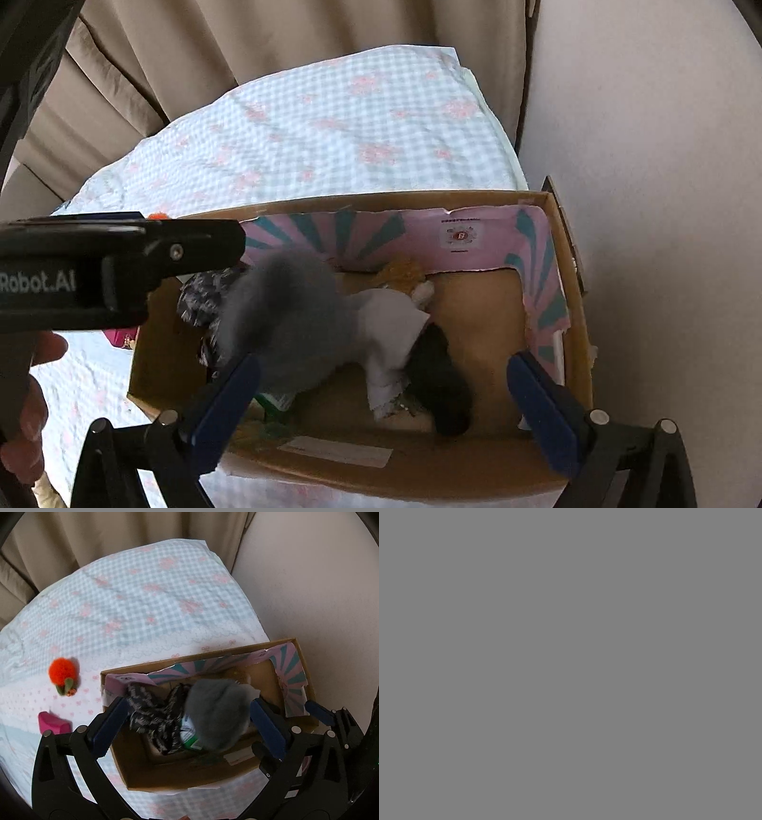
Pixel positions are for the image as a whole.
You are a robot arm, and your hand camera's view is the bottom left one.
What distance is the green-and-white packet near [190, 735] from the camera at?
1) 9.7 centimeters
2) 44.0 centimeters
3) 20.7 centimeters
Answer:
3
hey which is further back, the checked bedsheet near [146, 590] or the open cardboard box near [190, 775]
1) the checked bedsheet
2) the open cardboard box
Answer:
1
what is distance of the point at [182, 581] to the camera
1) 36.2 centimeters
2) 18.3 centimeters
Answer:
1
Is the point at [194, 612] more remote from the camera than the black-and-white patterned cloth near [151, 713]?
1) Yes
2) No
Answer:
1
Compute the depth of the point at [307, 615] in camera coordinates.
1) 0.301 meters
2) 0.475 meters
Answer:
1
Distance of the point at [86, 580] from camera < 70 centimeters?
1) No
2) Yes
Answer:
2
